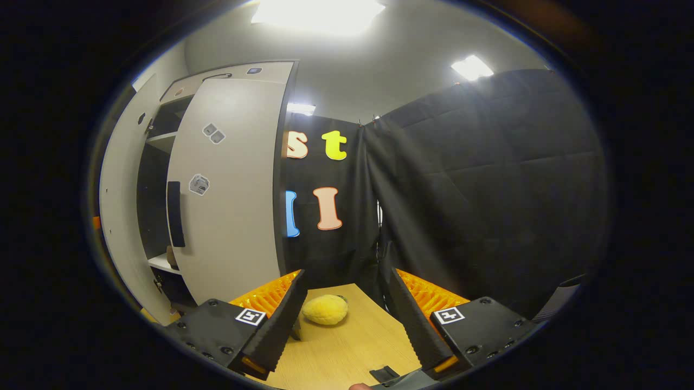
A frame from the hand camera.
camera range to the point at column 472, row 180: 62.4 centimeters.
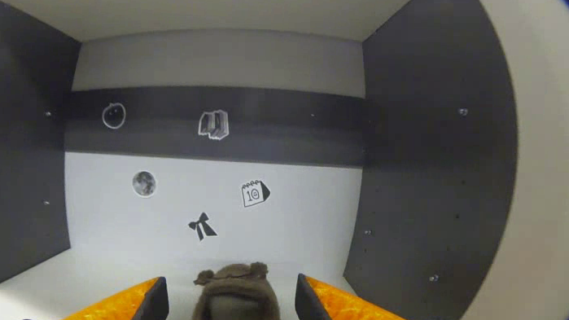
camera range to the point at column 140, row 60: 33.2 centimeters.
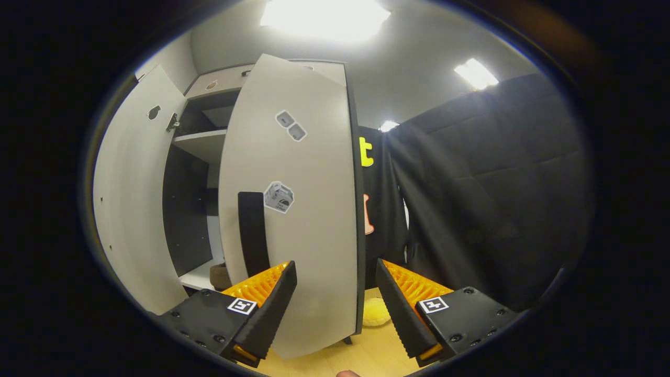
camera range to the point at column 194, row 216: 43.2 centimeters.
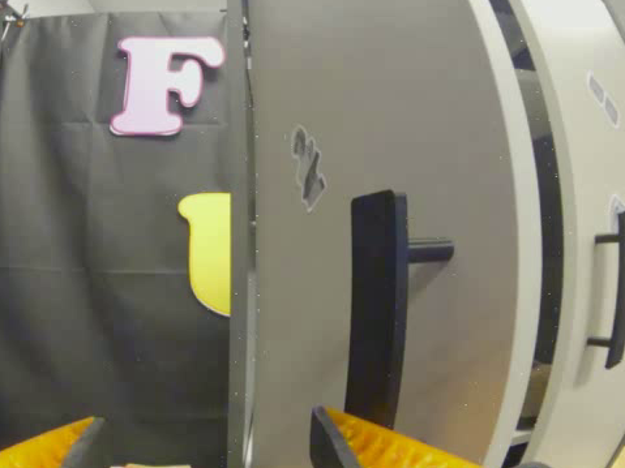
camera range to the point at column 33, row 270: 73.1 centimeters.
